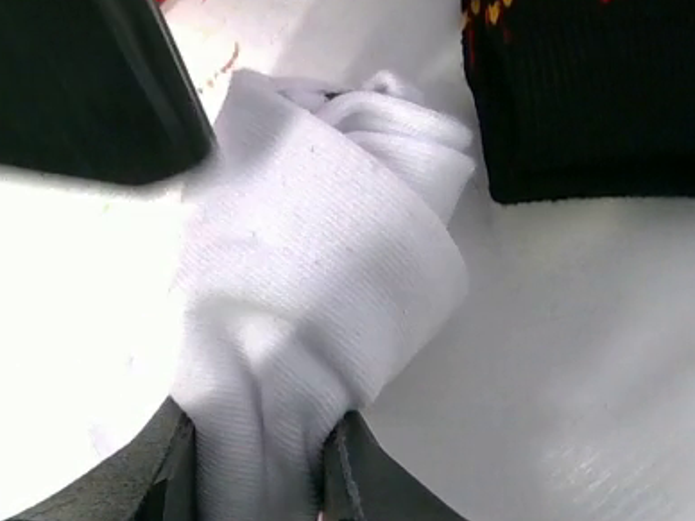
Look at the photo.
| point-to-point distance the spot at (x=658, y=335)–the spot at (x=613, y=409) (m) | 0.018 |
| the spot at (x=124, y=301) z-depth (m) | 0.163 |
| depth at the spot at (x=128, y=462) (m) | 0.096 |
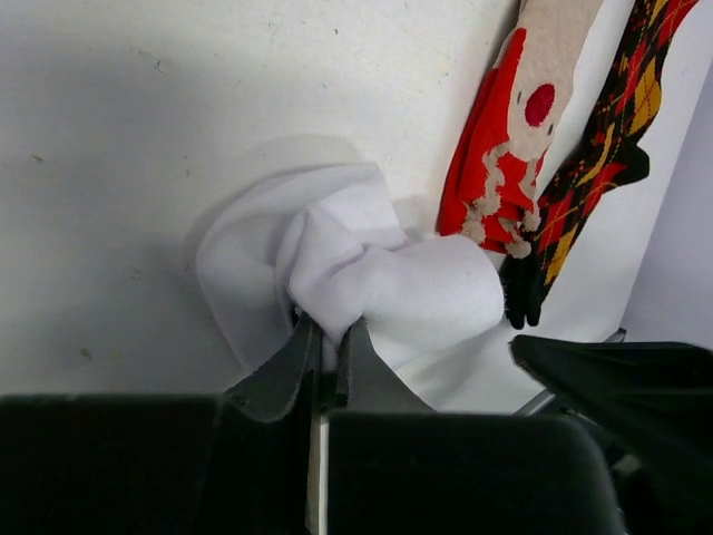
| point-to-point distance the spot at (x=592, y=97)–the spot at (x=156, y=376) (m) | 0.321 |
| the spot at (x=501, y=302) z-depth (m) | 0.162 |
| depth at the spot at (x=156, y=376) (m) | 0.133 |
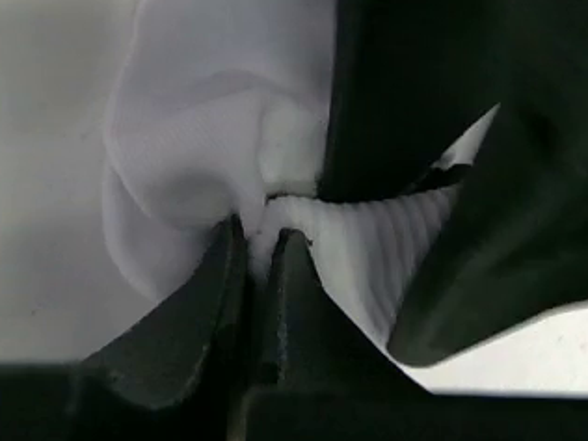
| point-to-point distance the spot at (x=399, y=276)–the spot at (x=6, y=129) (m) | 0.084 |
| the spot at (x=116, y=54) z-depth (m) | 0.142 |
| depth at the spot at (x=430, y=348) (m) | 0.134 |
